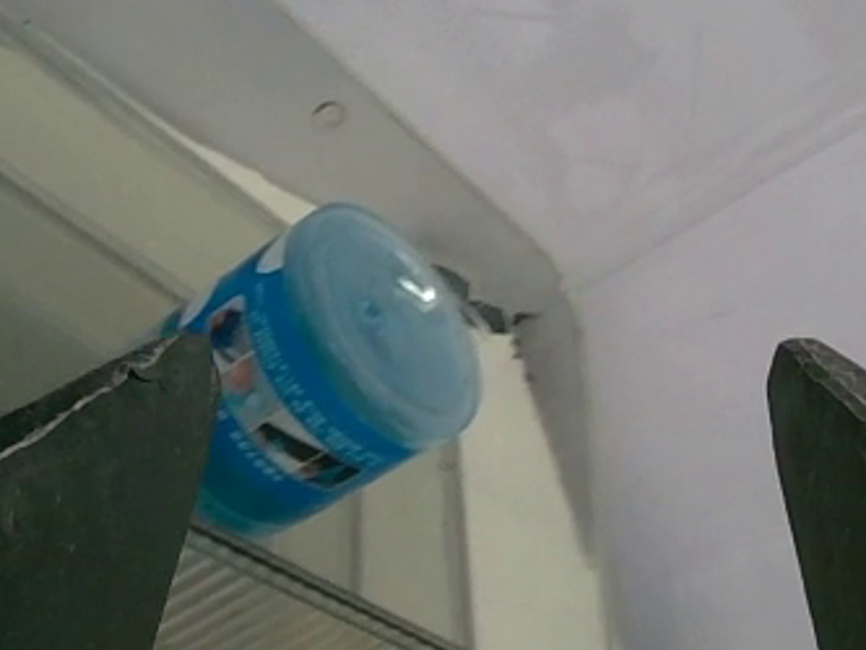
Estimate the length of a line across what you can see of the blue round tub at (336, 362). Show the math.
True size ≈ 5.9 cm
Edge pixels: (253, 254), (374, 479)
Size in the image = sqrt((374 - 253)^2 + (479 - 254)^2) = 255 px
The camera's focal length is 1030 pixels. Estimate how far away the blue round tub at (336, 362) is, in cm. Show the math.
Depth = focal length * true size / size in the image = 1030 * 5.9 / 255 = 23.8 cm
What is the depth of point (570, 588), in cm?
63.1
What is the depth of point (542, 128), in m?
0.63
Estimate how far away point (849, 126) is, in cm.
72.4
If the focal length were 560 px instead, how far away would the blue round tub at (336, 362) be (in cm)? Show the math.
Depth = focal length * true size / size in the image = 560 * 5.9 / 255 = 13.0 cm
